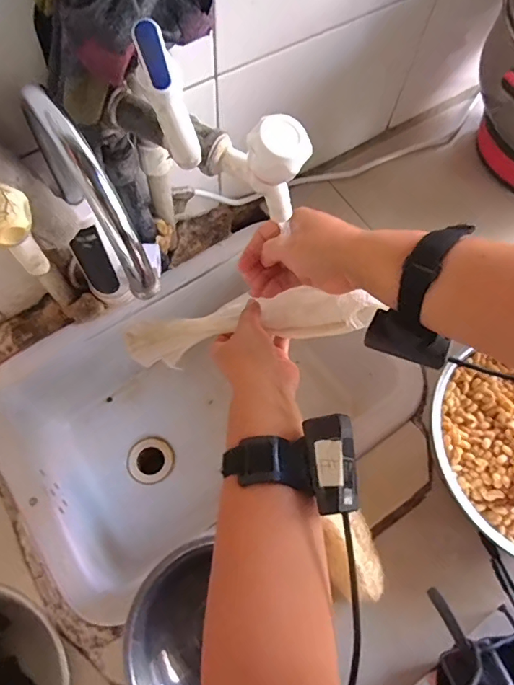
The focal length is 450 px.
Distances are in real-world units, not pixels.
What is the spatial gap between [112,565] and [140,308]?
31.9cm

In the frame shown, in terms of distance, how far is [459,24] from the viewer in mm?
744

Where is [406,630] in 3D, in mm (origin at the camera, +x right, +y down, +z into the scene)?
(165, 318, 499)

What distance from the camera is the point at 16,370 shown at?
1.868ft

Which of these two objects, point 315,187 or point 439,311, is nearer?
point 439,311

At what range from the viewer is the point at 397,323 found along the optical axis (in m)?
0.370

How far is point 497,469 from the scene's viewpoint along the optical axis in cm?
48.0

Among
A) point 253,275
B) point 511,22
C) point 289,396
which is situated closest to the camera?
point 289,396

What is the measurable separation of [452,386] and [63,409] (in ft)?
1.787

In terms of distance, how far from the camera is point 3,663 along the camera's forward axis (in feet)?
1.385

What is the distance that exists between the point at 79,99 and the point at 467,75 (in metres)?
0.729

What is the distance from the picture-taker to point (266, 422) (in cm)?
35.5

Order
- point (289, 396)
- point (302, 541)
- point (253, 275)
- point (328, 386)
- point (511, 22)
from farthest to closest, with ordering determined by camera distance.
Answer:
point (328, 386)
point (511, 22)
point (253, 275)
point (289, 396)
point (302, 541)

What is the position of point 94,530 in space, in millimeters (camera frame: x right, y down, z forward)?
(-203, 236, 568)

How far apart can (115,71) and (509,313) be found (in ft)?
1.042

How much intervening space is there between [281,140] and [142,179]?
0.238 metres

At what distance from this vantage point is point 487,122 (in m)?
0.664

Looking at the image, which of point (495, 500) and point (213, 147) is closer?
point (213, 147)

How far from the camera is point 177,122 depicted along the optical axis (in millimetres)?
318

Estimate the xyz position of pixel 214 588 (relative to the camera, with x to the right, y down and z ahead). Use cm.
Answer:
(-2.8, 16.4, 30.1)

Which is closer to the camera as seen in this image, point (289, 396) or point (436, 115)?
point (289, 396)

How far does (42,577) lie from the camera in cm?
48.1

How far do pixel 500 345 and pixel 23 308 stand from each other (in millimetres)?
541
